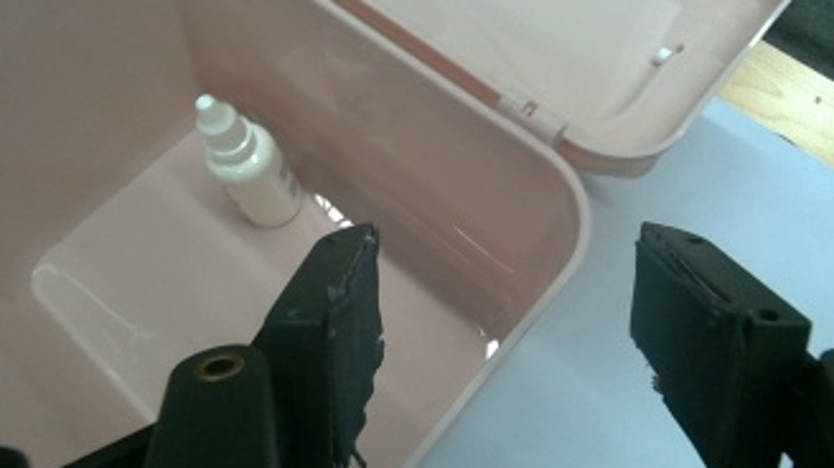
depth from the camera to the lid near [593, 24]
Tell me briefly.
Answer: About 22.2 centimetres from the camera.
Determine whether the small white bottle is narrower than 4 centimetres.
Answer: Yes
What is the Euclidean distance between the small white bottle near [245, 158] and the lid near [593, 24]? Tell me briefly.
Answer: Roughly 15.3 centimetres in a straight line.
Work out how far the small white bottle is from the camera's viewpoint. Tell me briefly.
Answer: Its depth is about 23.0 centimetres.
